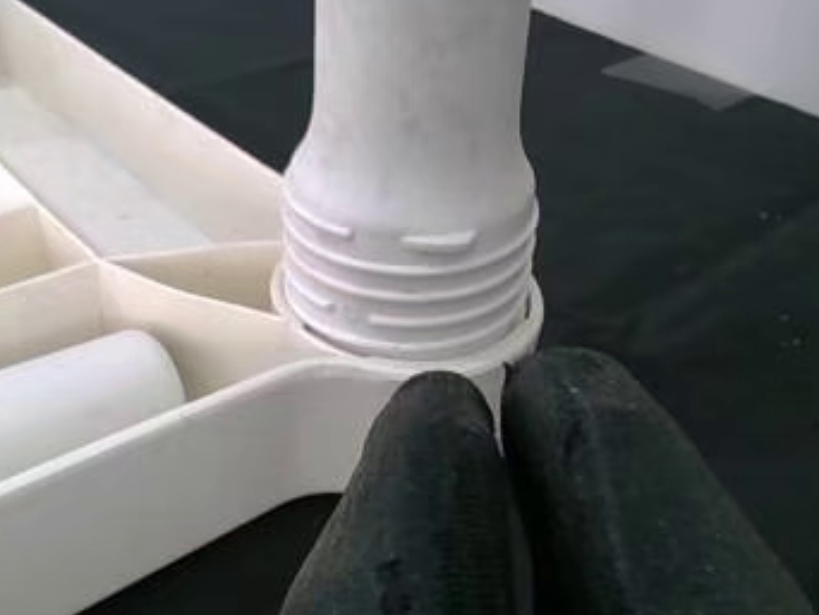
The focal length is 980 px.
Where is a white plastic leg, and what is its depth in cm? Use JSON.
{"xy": [410, 185], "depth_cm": 19.5}
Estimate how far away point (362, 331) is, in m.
0.206
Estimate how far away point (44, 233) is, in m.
0.237
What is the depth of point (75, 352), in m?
0.234
